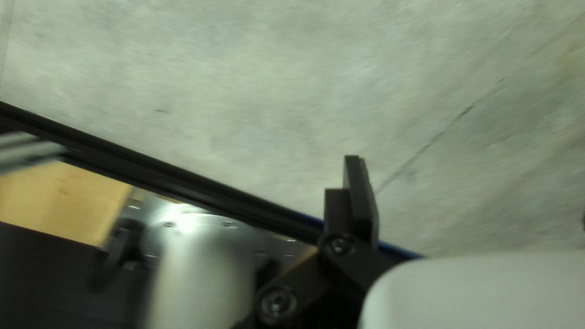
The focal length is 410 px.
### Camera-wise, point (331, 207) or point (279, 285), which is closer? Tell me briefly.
It looks like point (279, 285) is nearer.

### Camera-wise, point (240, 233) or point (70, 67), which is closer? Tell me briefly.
It looks like point (70, 67) is nearer.

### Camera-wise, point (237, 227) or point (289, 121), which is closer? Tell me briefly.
It looks like point (289, 121) is nearer.

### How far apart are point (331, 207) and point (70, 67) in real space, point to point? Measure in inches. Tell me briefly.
Straight line: 9.5 in.

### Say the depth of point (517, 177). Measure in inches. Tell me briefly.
14.9 in or so.

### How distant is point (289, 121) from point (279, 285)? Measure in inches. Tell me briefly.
Roughly 9.1 in in a straight line.

